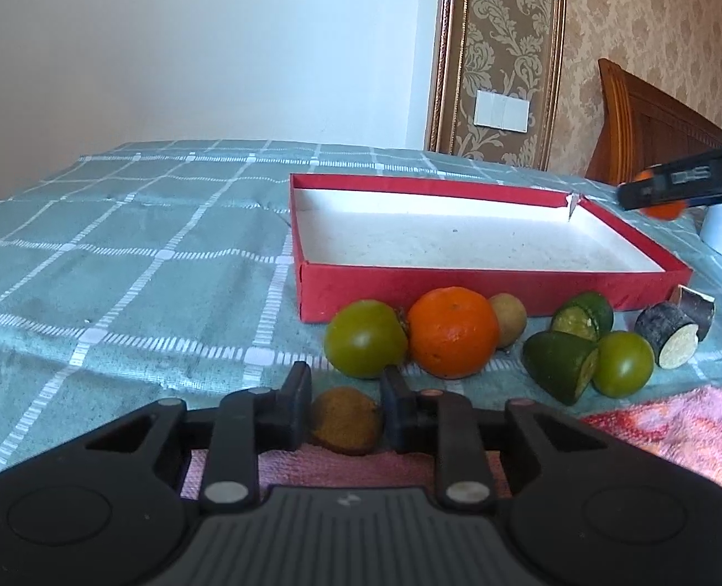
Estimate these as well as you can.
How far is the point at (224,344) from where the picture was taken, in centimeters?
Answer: It's about 19.0 centimeters away.
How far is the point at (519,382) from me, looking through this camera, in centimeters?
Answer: It's roughly 18.4 centimeters from the lens.
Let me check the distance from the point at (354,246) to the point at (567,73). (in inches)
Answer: It's about 43.9 inches.
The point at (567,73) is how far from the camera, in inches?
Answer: Approximately 39.0 inches.
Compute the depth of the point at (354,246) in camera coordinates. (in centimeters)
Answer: It's 30.0 centimeters away.
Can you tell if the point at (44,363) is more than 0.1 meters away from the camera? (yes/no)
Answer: yes
